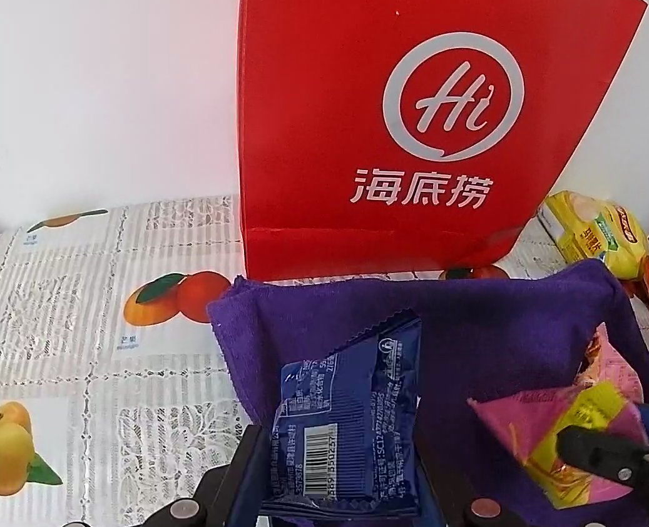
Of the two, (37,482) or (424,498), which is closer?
(424,498)

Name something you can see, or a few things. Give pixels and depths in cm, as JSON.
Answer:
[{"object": "red bag", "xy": [403, 90], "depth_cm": 18.2}, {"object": "table", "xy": [46, 341], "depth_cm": 22.4}, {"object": "blue packet", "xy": [350, 423], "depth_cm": 10.0}, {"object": "purple cloth", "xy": [497, 328], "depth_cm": 26.9}]

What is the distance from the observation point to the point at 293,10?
0.475 ft

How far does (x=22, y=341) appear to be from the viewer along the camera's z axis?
219 mm

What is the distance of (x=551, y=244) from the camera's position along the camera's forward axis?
0.382 meters

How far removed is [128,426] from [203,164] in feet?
0.738

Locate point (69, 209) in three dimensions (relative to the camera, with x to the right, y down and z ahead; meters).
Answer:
(-0.246, -0.064, 0.316)

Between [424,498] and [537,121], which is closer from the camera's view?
[424,498]

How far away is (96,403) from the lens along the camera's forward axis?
200 mm

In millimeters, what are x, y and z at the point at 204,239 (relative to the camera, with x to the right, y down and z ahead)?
(-99, -23, 311)

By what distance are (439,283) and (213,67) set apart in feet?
0.761

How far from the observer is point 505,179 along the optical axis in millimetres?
239

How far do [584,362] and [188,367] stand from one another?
0.278m

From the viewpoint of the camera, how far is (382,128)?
20.0cm

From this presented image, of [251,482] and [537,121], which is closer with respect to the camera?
[251,482]

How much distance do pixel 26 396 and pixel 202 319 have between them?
0.462 feet

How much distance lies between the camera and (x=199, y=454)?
190 millimetres

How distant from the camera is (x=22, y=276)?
26.0 centimetres
